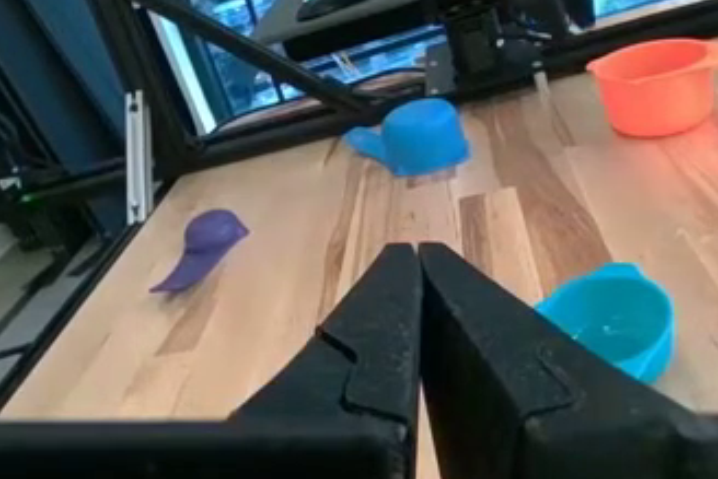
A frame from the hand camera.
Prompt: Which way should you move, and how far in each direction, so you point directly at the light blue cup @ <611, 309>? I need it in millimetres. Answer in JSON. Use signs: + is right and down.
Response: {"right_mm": 114, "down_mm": 138}

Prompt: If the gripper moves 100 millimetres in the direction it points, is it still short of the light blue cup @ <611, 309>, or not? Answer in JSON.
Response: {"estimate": true}

